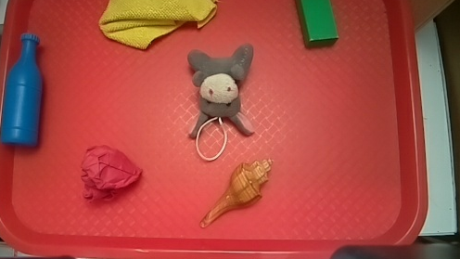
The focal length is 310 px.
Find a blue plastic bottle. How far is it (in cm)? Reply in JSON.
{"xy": [21, 106], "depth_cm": 28.2}
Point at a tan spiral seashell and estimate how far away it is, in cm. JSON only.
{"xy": [239, 190], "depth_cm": 26.5}
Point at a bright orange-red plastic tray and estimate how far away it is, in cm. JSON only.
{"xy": [399, 123], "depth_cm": 29.2}
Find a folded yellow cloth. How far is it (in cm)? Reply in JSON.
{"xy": [155, 2], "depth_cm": 29.8}
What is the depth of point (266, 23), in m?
0.307
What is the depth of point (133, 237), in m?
0.288
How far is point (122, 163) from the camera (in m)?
0.267
